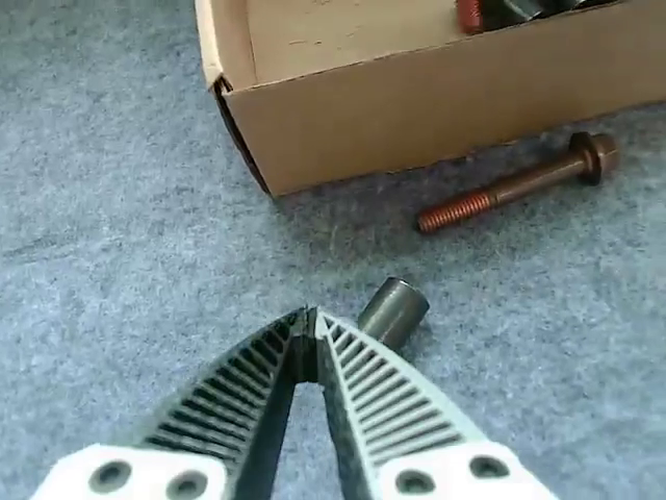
Query: closer one? the spot at column 433, row 401 / the loose bolt @ column 515, row 188
Format: JSON
Result: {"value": "spot at column 433, row 401"}
Query: Estimate the distance that separates the loose sleeve @ column 394, row 310 and the spot at column 344, row 364. Answer in cm. Format: JSON
Result: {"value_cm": 4.9}
Query: depth of the loose sleeve @ column 394, row 310
Answer in cm. Format: JSON
Result: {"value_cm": 15.3}
Query: Compared with the spot at column 265, row 225, is the spot at column 208, row 475 farther from the camera? Format: JSON
Result: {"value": false}
Query: What distance is there between the spot at column 48, row 306 and the loose bolt @ column 515, row 188 in cm? Format: JSON
Result: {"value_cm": 18.9}
Query: Work out how far the spot at column 647, row 272 is from the spot at column 208, row 475. Answer in cm. Format: JSON
Result: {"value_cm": 15.5}
Query: Not the pixel distance, the real one: how far is the spot at column 433, row 401 from the spot at column 265, row 225 in cm? Format: JSON
Result: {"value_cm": 11.6}
Query: Need the closer of the spot at column 48, row 306 and the spot at column 344, row 364 to the camera. Format: JSON
Result: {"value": "spot at column 344, row 364"}
